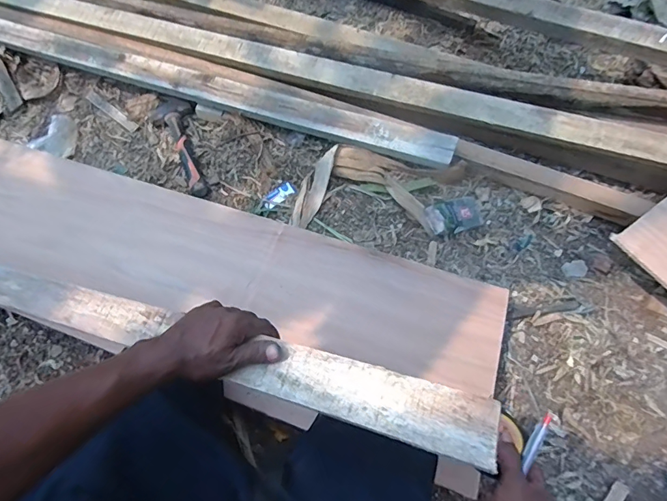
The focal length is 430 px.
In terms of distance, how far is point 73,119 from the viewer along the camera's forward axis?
1.010 meters

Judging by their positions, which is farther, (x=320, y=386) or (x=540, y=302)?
(x=540, y=302)

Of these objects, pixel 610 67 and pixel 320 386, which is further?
pixel 610 67

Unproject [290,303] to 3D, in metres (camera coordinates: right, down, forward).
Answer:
(-0.080, 0.096, 0.780)

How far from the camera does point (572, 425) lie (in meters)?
0.770

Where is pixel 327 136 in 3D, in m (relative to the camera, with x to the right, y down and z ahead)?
(-0.014, -0.245, 0.925)

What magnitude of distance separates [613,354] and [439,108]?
1.779ft

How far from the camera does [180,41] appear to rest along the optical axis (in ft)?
3.216

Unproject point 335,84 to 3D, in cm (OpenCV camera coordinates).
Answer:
(0.2, -35.7, 92.3)

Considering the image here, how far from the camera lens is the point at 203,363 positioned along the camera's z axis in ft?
1.461

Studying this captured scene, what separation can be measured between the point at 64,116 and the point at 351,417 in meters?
1.035

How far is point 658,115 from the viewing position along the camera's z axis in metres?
0.923

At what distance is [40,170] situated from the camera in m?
0.935

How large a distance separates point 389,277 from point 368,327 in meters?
0.101

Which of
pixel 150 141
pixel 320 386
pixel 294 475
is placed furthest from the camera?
pixel 150 141

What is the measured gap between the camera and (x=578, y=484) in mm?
733

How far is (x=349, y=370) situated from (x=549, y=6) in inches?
36.26

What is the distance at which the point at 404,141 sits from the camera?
0.879 m

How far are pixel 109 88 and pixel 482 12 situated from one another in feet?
2.988

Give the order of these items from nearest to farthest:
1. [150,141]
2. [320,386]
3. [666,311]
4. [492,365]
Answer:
1. [320,386]
2. [492,365]
3. [666,311]
4. [150,141]

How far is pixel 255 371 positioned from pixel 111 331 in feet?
0.710

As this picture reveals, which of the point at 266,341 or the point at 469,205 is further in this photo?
the point at 469,205

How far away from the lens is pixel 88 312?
1.852 feet
